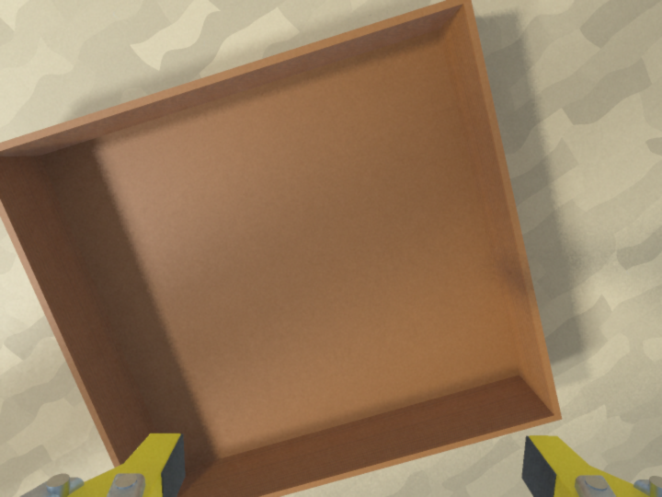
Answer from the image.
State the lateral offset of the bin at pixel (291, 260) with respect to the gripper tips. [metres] 0.030 metres left, approximately.
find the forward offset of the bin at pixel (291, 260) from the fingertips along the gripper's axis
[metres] 0.196 metres along the approach axis.
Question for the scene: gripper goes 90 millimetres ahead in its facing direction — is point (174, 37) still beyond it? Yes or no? yes
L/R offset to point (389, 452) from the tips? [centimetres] 3.3 centimetres right, roughly.
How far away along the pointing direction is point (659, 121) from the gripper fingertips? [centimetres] 19.7 centimetres forward.
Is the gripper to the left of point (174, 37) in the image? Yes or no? no
